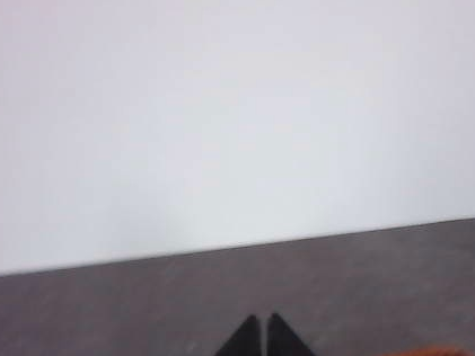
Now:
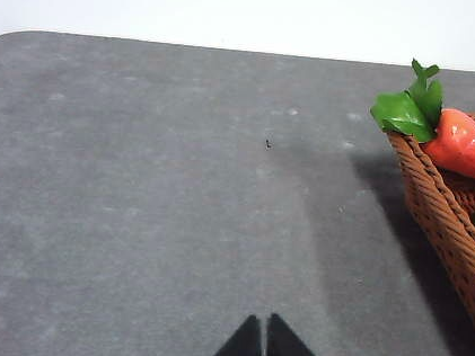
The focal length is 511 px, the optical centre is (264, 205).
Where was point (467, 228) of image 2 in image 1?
out of view
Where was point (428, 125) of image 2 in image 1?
out of view
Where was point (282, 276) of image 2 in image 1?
out of view
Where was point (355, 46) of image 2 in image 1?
[237, 236]
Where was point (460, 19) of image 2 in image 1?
[324, 197]
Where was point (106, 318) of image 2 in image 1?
out of view
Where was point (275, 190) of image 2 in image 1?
out of view
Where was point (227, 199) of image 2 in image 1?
out of view
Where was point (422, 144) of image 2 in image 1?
out of view
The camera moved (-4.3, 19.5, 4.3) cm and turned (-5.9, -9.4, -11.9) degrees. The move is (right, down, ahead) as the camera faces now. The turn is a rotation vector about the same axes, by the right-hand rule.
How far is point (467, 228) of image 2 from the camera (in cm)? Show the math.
Match in image 1: out of view, so can't triangulate
Estimated depth ≈ 27.0 cm
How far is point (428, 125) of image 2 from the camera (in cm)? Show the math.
Match in image 1: out of view, so can't triangulate
Estimated depth ≈ 36.8 cm
